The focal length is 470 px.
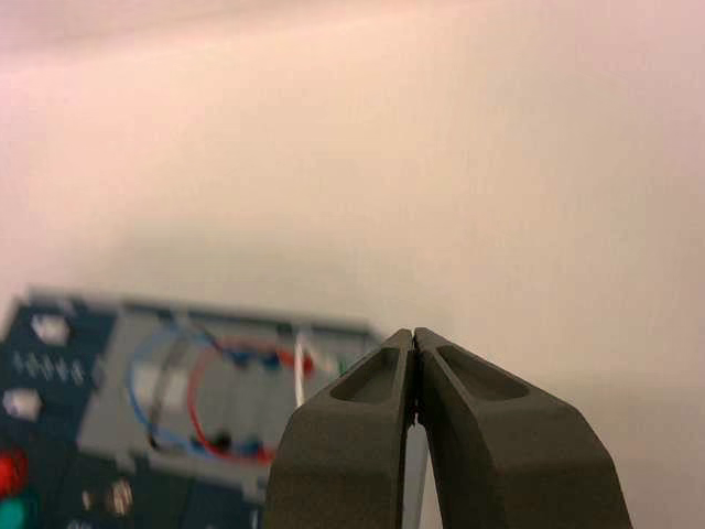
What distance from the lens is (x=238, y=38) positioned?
0.526 m

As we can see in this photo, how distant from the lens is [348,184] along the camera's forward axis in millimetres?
399

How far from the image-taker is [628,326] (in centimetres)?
28.1

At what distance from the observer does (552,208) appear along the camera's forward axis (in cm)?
33.3

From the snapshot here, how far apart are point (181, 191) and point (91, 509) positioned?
0.267 metres

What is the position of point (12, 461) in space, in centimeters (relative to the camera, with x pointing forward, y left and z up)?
(36.1, 24.7, -14.4)

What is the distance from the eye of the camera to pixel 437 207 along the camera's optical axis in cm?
36.3

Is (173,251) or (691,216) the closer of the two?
(691,216)

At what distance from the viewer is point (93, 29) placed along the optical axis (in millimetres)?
577

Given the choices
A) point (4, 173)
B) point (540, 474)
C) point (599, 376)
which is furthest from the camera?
point (4, 173)

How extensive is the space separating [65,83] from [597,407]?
664 mm

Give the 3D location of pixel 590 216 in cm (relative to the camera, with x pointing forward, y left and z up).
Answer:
(32.0, -17.0, 3.4)

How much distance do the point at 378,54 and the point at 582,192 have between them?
240mm

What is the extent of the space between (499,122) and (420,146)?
68 millimetres

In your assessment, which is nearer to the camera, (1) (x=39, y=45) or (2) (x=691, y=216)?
(2) (x=691, y=216)

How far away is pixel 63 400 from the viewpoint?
1.213 ft

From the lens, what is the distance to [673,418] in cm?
25.3

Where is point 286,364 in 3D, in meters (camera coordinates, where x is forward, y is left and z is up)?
(0.331, 0.045, -0.069)

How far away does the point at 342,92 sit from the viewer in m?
0.445

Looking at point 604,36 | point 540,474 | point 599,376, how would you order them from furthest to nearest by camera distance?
point 604,36
point 599,376
point 540,474

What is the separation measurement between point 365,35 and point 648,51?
257mm

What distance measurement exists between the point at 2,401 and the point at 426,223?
0.359 meters

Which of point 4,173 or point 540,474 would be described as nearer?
point 540,474
